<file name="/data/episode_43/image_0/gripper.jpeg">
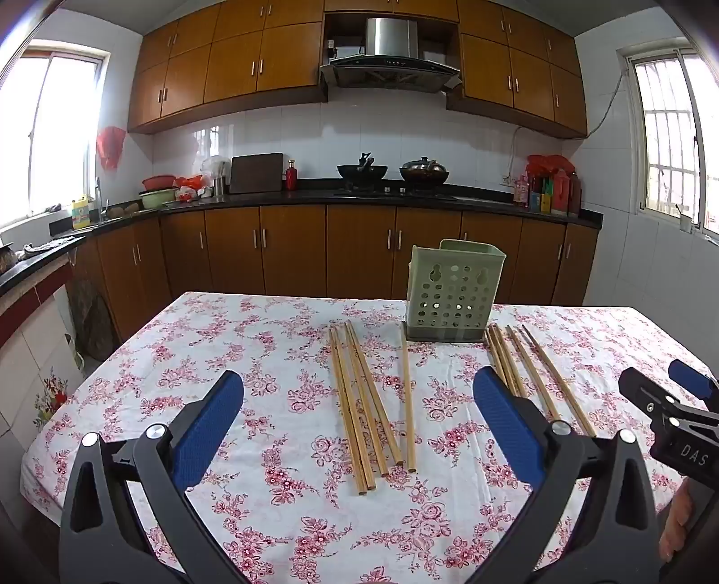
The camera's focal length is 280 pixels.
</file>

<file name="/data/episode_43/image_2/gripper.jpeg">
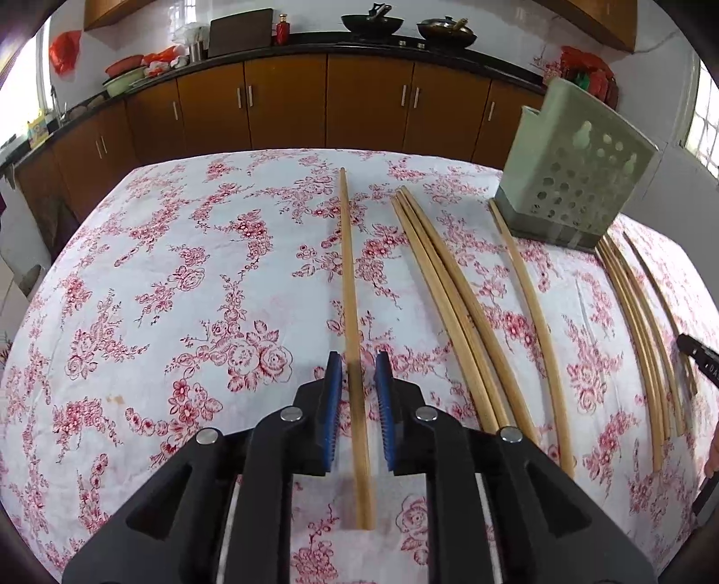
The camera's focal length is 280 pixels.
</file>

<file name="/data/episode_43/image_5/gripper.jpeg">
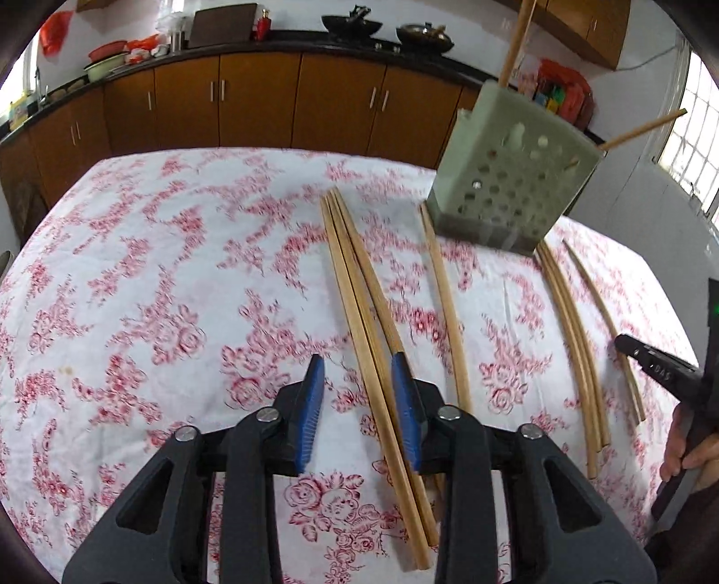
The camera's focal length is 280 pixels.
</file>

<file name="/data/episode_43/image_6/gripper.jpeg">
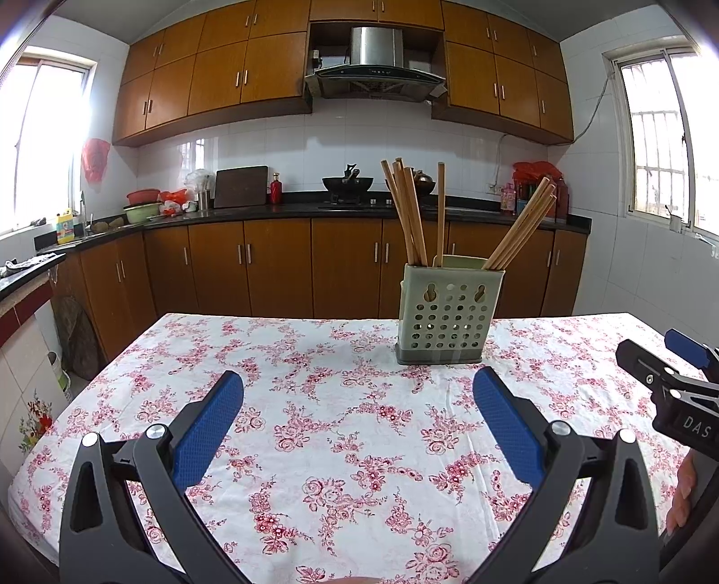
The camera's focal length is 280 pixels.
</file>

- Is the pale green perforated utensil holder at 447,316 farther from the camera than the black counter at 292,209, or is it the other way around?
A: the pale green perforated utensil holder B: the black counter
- B
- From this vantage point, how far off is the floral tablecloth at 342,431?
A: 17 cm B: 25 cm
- B
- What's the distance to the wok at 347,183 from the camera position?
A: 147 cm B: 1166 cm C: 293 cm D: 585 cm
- A
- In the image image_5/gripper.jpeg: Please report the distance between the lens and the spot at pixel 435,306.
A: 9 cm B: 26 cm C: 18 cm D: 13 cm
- C
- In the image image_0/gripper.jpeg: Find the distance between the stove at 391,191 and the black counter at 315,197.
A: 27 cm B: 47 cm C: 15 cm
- B
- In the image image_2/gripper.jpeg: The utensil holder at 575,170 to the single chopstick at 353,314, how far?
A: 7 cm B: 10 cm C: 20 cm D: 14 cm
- C
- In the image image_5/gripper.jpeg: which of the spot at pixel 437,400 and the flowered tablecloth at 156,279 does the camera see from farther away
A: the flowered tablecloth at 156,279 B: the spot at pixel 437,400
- A
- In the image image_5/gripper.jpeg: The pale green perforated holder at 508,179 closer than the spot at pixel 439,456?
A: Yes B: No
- B
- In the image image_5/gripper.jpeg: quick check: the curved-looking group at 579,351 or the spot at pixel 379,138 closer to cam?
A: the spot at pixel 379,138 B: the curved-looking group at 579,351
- B
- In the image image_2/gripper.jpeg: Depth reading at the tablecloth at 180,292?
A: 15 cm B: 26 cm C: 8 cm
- A
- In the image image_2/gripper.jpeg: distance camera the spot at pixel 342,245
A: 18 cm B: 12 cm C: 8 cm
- A
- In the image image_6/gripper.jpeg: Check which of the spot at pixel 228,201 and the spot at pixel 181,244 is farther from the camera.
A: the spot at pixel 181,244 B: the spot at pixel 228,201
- B
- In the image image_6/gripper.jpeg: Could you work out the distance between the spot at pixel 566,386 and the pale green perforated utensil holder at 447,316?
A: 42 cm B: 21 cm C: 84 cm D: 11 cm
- B
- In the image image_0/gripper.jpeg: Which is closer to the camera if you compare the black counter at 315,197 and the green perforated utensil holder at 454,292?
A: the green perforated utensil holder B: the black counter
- A
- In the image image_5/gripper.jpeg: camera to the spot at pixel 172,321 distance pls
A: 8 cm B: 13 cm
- B
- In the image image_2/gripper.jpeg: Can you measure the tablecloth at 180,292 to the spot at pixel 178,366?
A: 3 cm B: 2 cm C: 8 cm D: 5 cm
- D
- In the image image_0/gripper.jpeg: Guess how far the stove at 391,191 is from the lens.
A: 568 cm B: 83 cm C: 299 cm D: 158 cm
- D
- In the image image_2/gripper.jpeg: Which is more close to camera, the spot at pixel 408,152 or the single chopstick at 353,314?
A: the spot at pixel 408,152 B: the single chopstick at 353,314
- B
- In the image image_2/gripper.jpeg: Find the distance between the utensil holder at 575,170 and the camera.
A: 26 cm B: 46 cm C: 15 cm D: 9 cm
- C
